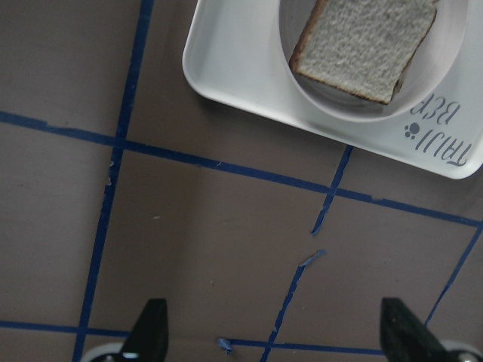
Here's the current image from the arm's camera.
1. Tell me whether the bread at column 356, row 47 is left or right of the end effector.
Right
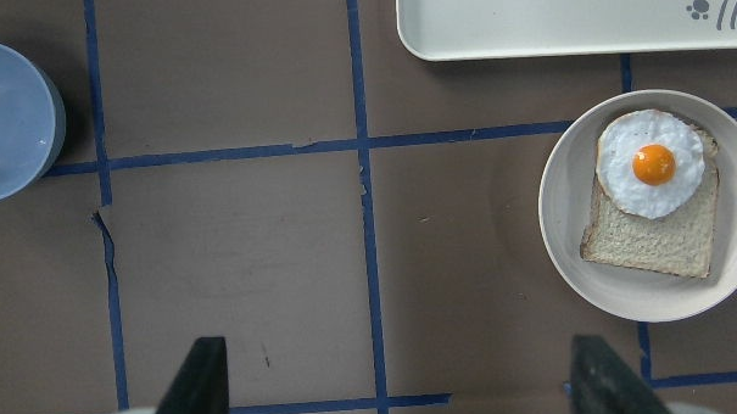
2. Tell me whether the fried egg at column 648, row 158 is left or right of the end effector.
Right
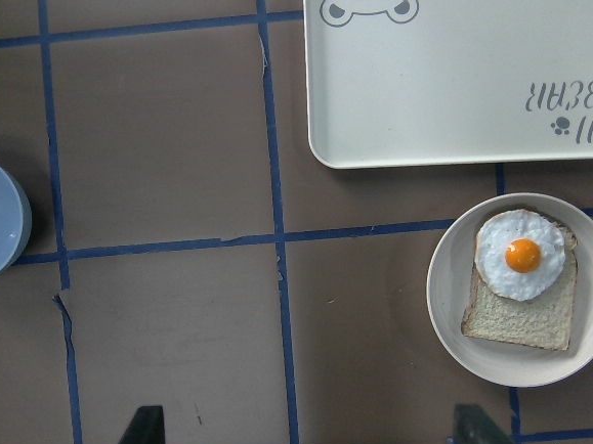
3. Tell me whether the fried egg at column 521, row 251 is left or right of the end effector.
Right
